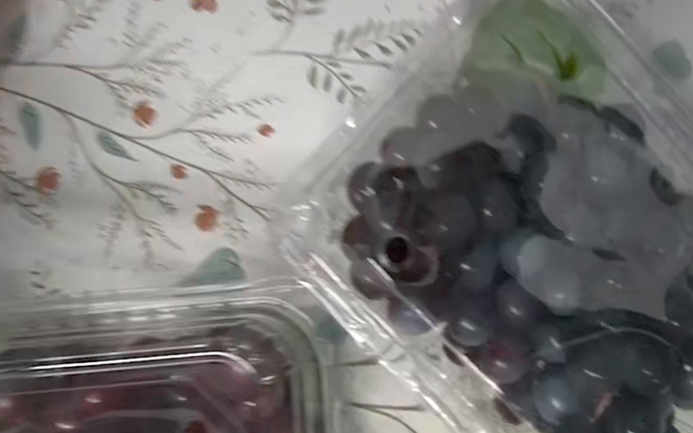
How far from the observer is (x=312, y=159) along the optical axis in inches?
10.45

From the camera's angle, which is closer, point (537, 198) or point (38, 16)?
point (537, 198)

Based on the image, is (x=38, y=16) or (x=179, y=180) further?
(x=38, y=16)

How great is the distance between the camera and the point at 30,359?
0.797 ft

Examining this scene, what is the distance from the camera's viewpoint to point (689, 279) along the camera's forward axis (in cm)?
17.4

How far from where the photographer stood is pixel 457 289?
183 millimetres

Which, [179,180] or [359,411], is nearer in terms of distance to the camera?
[359,411]

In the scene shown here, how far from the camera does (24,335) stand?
0.256 m

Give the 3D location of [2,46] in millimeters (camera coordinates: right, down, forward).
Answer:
(-155, -72, 297)

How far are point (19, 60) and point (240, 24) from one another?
0.107 m

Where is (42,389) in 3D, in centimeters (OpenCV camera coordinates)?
(-11.1, 6.2, 22.9)

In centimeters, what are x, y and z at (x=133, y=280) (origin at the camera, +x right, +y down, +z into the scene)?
(-9.5, 2.9, 27.9)

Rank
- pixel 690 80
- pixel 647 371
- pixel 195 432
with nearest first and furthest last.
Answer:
pixel 647 371, pixel 195 432, pixel 690 80

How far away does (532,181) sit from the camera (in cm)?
18.9

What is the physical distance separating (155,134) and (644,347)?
0.231 meters

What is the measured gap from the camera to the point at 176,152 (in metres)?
0.284

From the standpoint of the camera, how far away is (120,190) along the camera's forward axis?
286mm

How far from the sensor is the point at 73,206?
0.289 metres

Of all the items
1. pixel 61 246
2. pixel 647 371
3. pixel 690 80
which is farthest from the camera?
pixel 61 246

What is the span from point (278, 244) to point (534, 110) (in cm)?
13.1

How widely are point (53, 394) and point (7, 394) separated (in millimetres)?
22

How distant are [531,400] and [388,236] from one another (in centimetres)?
7.0

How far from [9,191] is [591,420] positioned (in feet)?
0.904
